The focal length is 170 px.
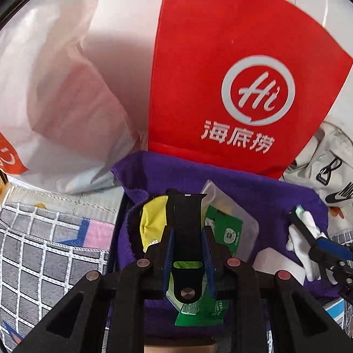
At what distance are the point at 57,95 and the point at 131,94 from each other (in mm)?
177

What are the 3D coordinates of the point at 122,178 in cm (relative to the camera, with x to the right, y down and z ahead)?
(-6.2, 0.2, 18.5)

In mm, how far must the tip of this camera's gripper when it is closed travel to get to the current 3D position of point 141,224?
56

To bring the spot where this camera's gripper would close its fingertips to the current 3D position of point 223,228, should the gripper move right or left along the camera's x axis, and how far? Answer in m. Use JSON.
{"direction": "right", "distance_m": 0.040}

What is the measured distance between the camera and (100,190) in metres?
0.218

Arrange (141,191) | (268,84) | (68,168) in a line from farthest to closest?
(141,191)
(68,168)
(268,84)

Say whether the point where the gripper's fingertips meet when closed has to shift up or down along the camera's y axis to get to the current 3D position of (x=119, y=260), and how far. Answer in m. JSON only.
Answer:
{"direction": "down", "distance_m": 0.039}

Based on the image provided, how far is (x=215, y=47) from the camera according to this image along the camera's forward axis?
116 mm

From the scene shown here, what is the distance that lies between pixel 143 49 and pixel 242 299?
298 mm

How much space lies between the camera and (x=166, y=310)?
131mm

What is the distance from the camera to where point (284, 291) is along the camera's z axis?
0.152 ft

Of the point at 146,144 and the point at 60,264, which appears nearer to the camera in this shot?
the point at 60,264

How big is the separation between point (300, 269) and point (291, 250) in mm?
43

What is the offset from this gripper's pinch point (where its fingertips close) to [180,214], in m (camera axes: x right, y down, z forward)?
(-0.005, -0.014, 0.003)

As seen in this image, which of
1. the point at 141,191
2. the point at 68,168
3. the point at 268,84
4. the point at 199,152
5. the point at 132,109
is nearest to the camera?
the point at 268,84

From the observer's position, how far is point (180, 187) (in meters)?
0.230

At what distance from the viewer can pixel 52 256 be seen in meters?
0.146

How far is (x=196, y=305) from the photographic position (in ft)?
0.378

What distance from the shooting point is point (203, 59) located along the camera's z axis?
0.127 metres

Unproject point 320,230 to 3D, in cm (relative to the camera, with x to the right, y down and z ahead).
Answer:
(25.0, 8.9, 19.7)

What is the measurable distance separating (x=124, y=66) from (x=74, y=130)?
0.541 feet

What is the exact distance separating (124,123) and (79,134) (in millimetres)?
71

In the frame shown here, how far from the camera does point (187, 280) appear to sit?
0.102 meters

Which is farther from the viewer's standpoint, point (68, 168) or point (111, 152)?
point (111, 152)

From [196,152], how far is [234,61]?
0.129 metres

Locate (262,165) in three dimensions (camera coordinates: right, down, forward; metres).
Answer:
(0.127, -0.018, 0.225)
